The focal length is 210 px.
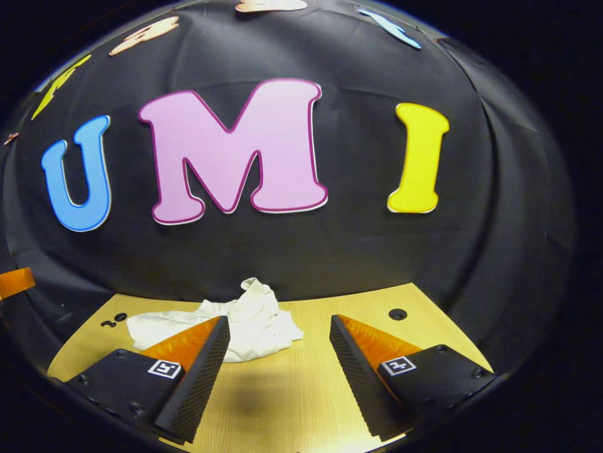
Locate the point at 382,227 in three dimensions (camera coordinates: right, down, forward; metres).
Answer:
(0.196, 0.002, 0.461)

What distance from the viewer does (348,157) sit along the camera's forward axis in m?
0.374

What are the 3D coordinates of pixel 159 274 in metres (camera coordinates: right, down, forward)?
(-0.372, 0.144, 0.426)

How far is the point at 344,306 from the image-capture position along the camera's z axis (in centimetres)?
52.4

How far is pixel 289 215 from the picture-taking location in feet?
1.320

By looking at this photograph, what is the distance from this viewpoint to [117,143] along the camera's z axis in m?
0.248

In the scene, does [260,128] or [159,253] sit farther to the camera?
[159,253]

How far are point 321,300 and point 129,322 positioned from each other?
542mm

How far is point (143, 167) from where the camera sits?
0.951 ft

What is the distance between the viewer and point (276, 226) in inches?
16.12

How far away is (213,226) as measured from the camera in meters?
0.381

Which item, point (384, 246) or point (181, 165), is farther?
point (384, 246)

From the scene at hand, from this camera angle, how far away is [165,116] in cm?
25.7

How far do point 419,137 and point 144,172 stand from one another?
23.88 inches

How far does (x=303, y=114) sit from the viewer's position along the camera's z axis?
12.63 inches

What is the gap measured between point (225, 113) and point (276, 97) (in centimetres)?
10.0

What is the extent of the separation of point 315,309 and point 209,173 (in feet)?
1.530

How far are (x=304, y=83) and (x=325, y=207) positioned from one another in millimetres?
292

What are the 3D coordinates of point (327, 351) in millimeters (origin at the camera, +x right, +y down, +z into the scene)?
(70, 310, 366)

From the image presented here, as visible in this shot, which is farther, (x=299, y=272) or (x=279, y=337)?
(x=299, y=272)

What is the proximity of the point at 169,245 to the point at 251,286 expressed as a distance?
0.230 m
